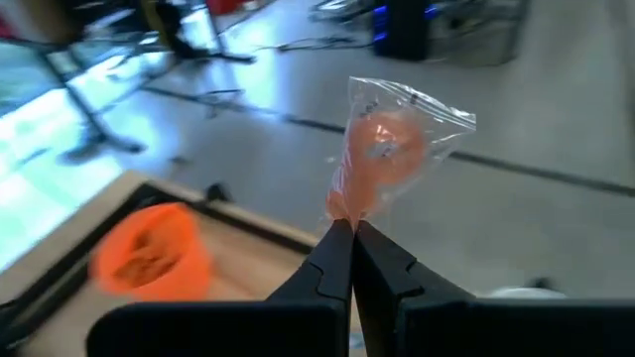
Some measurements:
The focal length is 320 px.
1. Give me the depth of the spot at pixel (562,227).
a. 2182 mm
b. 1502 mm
b
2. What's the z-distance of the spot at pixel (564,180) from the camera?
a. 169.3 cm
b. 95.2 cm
a
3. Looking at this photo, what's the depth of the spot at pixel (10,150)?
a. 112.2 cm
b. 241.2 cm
b
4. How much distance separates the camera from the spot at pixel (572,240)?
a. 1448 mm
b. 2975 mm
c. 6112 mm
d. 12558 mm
a
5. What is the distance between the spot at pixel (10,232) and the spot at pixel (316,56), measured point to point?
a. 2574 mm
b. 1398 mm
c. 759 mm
a
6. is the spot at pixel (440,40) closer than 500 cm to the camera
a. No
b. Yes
b
